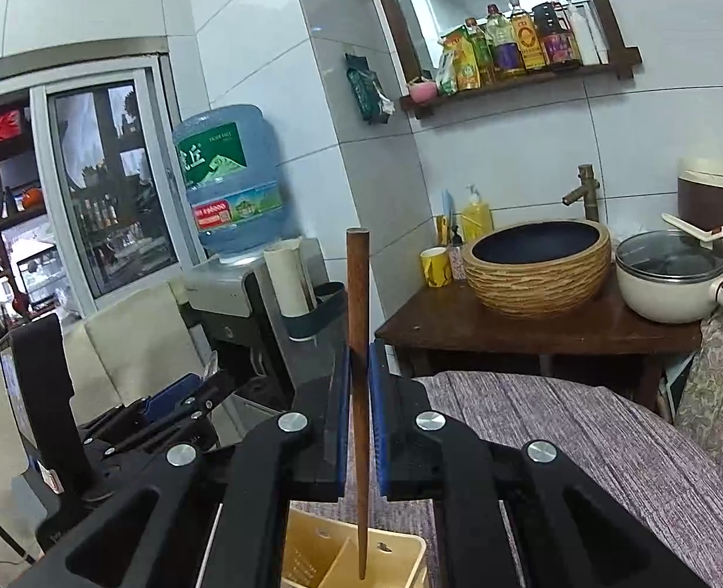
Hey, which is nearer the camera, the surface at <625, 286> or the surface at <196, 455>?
the surface at <196, 455>

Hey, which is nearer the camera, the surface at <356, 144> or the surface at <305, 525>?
the surface at <305, 525>

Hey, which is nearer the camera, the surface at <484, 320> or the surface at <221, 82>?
the surface at <484, 320>

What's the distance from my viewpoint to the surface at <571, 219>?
0.883 m

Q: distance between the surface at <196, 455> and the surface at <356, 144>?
0.918 m

